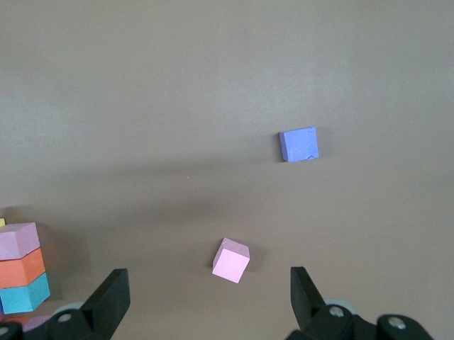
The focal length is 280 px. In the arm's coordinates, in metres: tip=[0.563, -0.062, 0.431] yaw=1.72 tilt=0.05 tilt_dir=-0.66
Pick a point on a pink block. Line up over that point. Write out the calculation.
Pink block: at (230, 261)
Going straight down, the gripper lands at: (228, 169)
Error right in the picture ≈ 0.006 m
Error up in the picture ≈ -0.183 m
Picture right, in the arm's axes = (cos(yaw), sin(yaw)) = (cos(1.72), sin(1.72)) = (-0.149, 0.989)
Picture up, in the arm's axes = (-sin(yaw), cos(yaw)) = (-0.989, -0.149)
Move = error right × picture right + error up × picture up = 0.006 × (-0.149, 0.989) + (-0.183) × (-0.989, -0.149) = (0.180, 0.033) m
Goal = tip + move = (0.563, -0.062) + (0.180, 0.033) = (0.743, -0.029) m
Length of the move = √(0.180² + 0.033²) = 0.183 m
Lined up before the move (within 0.02 m)? 0.183 ≥ 0.02, so no
